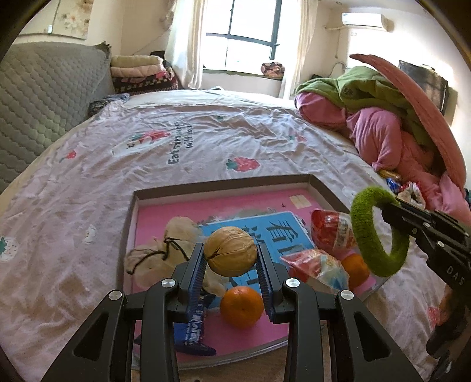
Is the yellowish fruit at (229,248) small enough across to fit between gripper fingers set to 0.02 m? Write 1 for yes and 0 for no. -> 0
can you tell me if the orange at (241,306) is down or up from the yellowish fruit at (229,248) in the picture? -> Down.
